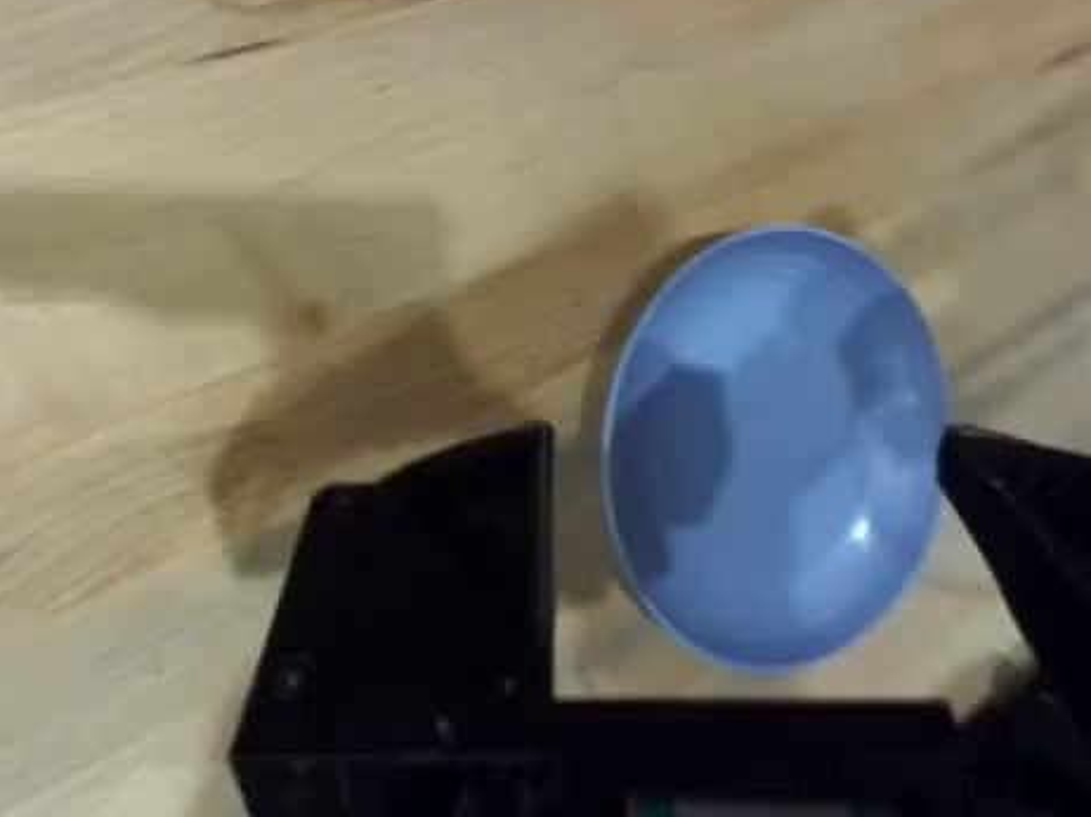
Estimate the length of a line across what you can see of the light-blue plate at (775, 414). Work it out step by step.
Actual span ~ 17.5 cm
Edges: (774, 227), (774, 667)
Span in pixels = 667 - 227 = 440 px
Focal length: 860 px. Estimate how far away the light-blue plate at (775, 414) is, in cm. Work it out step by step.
Distance = focal length * actual span / span in pixels = 860 * 17.5 / 440 = 34.2 cm
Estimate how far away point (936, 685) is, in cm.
41.1
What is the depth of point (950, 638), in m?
0.41
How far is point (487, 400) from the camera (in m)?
0.31
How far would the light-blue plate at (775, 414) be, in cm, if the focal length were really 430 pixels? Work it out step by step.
Distance = focal length * actual span / span in pixels = 430 * 17.5 / 440 = 17.1 cm
